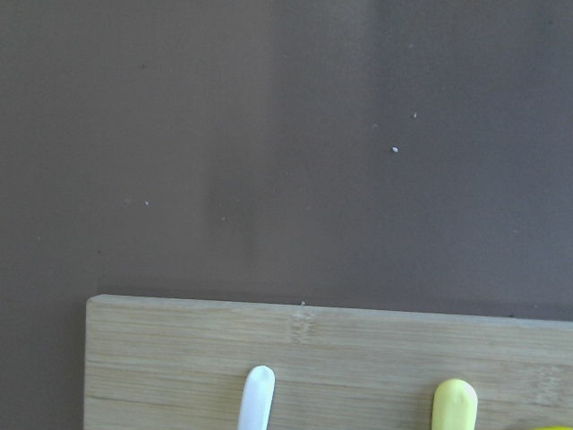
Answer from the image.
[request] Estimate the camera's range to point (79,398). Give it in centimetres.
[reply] The camera is 29.0 cm from point (79,398).
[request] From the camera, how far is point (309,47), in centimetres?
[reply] Its depth is about 26.4 cm.
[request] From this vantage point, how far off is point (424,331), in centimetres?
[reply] Approximately 23.3 cm.
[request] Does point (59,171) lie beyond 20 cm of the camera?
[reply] Yes
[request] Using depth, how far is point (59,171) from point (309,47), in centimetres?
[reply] 19.5 cm or so.
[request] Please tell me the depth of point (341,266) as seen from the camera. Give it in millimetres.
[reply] Approximately 259 mm.
